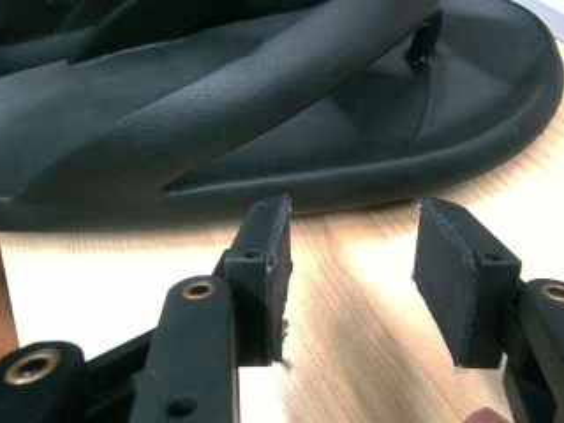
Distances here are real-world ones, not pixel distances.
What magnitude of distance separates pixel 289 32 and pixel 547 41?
0.378 ft

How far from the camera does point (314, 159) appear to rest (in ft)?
0.46

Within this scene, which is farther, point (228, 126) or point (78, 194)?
point (78, 194)

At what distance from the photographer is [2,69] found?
210 millimetres

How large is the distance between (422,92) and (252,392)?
12.9 centimetres

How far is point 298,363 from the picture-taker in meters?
0.13

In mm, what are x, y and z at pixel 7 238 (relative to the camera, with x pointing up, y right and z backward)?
(-12, -115, -171)

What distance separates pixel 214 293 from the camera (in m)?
0.07

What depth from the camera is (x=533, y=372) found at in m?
0.06

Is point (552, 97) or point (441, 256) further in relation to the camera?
point (552, 97)

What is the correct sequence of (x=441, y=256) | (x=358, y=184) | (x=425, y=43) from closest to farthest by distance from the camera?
(x=441, y=256)
(x=358, y=184)
(x=425, y=43)

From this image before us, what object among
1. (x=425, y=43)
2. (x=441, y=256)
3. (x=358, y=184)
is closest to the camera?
(x=441, y=256)

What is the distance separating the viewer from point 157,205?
14.2 centimetres

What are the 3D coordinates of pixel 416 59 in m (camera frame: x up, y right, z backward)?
(0.067, 0.059, -0.162)

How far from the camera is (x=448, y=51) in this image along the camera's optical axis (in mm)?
163

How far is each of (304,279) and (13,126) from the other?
0.14m

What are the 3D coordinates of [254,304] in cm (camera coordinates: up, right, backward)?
(-1.8, -0.5, -7.5)

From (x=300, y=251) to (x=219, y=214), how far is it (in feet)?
0.11

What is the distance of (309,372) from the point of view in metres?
0.12

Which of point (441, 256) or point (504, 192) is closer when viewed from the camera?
point (441, 256)

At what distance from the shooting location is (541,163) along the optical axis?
14.9cm

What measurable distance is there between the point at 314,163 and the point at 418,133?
42 millimetres

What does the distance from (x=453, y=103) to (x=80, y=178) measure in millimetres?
141
